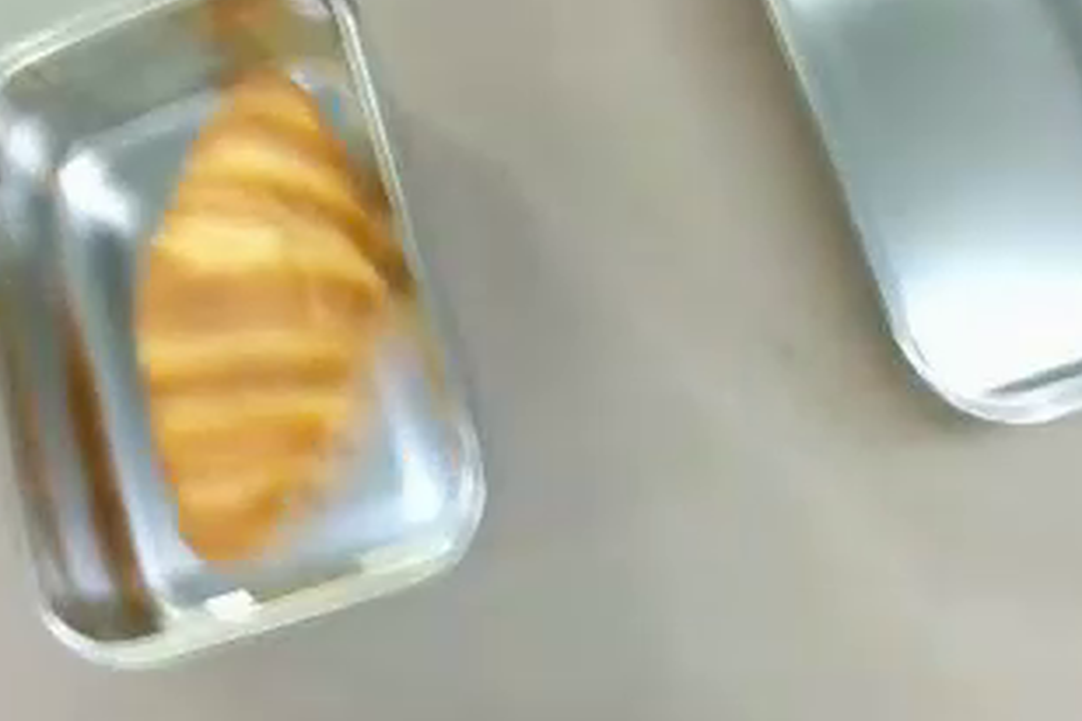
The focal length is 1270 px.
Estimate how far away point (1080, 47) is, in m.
0.361
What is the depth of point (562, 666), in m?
0.364
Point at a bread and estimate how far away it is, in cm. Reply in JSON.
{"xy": [271, 288], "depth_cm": 34.1}
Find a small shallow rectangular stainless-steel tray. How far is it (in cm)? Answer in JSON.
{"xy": [1069, 187], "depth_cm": 35.8}
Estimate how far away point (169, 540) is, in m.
0.379
